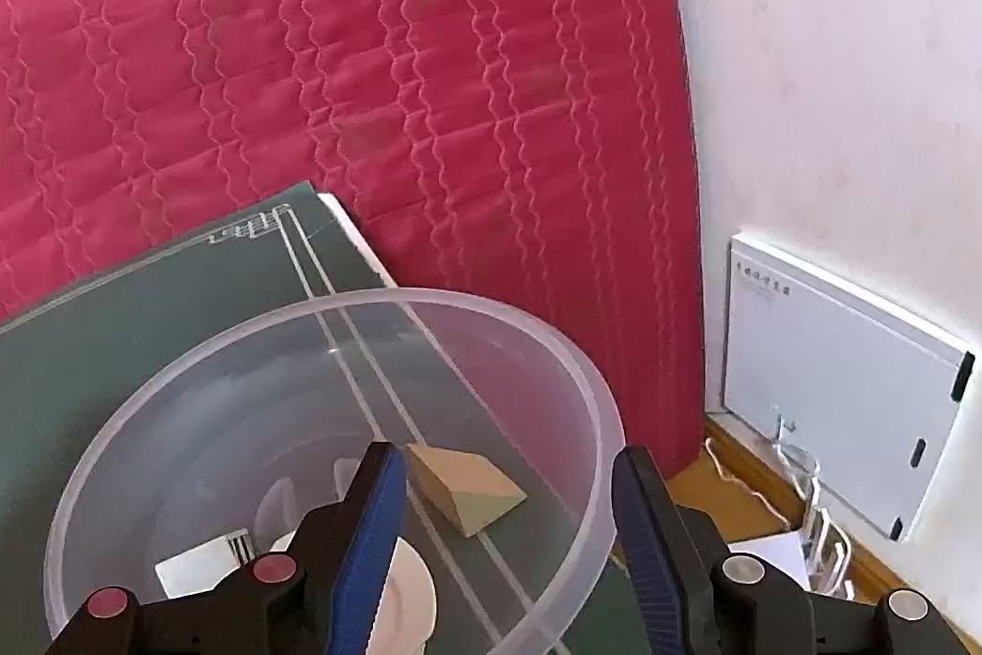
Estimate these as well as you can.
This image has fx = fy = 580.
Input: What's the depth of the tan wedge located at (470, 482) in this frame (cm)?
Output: 18.7 cm
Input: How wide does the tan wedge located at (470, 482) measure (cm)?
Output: 3.4 cm
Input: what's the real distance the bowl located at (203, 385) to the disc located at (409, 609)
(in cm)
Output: 16.8 cm
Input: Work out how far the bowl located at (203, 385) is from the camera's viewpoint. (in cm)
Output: 25.4 cm
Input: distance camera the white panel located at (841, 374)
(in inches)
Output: 26.2 in
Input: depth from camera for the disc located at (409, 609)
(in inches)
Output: 5.7 in
